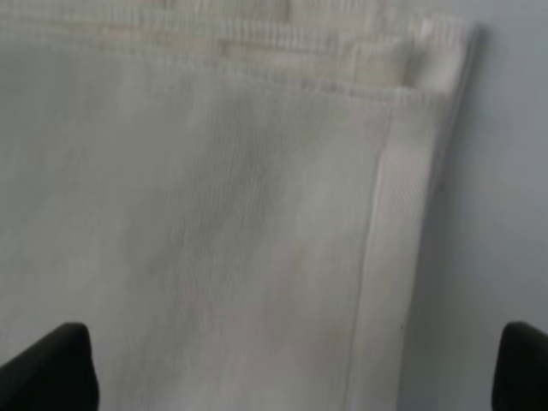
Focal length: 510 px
depth excess of pixel (494,158) over pixel (528,350): 10.2 cm
distance from the stitched hem @ (377,241) to pixel (494,158): 5.6 cm
the towel @ (215,215) distance from pixel (342,396): 9.0 cm
pixel (246,35) → pixel (365,134) length: 5.7 cm
the towel @ (215,215) depth value: 19.3 cm
pixel (365,134) depth (from camera): 19.7 cm
depth reading for the stitched hem @ (377,241): 20.4 cm
3D dist pixel (470,317) to pixel (528,350): 11.4 cm
